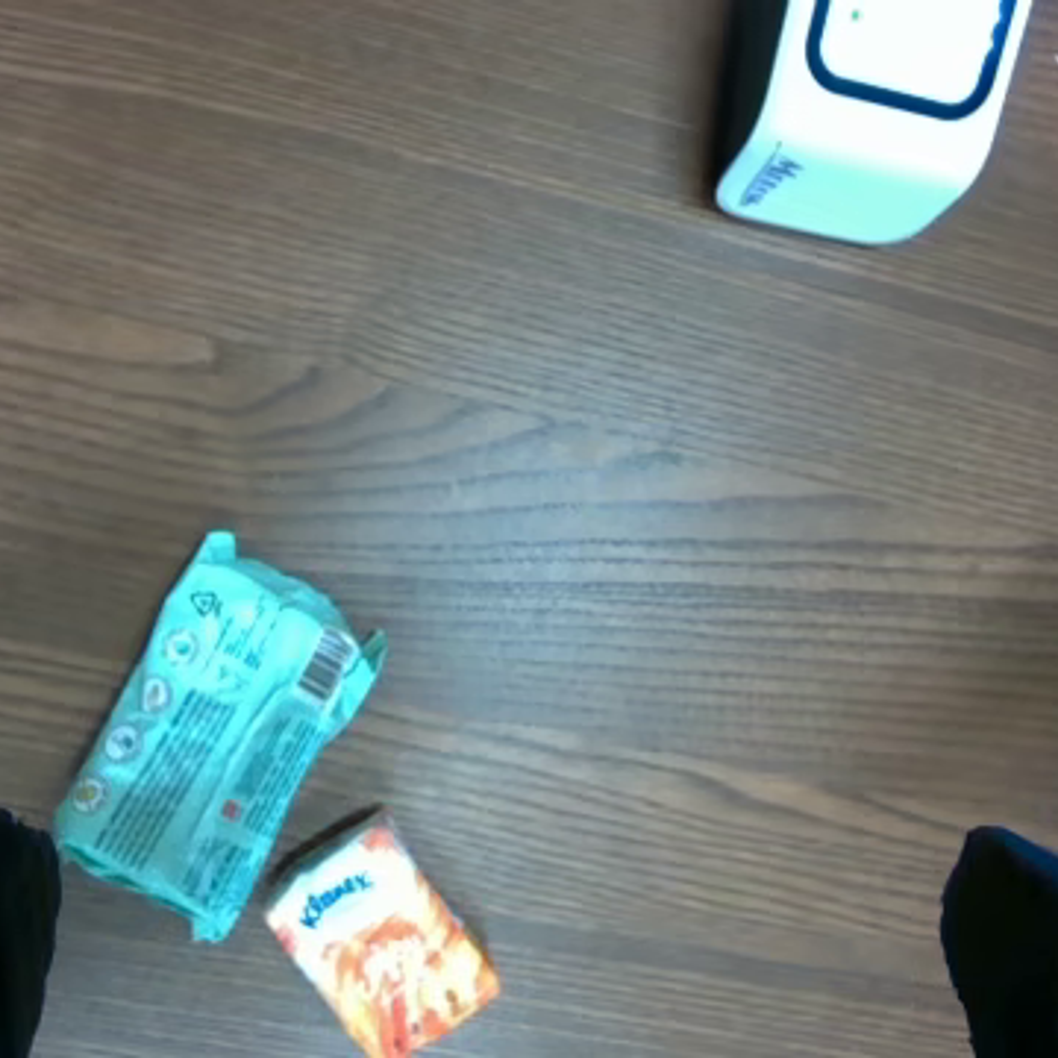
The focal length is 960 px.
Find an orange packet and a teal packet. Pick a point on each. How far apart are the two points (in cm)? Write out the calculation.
Orange packet: pixel (374, 938), depth ≈ 32.8 cm
Teal packet: pixel (257, 671), depth ≈ 33.3 cm
Offset across the image ≈ 10.0 cm
Depth offset = 33.3 - 32.8 = 0.5 cm
Straight-line distance = √(offset across the image² + depth offset²) = √(10.0² + 0.5²) = 10.0 cm
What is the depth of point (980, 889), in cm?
9.0
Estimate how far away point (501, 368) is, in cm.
37.4
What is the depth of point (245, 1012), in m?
0.35
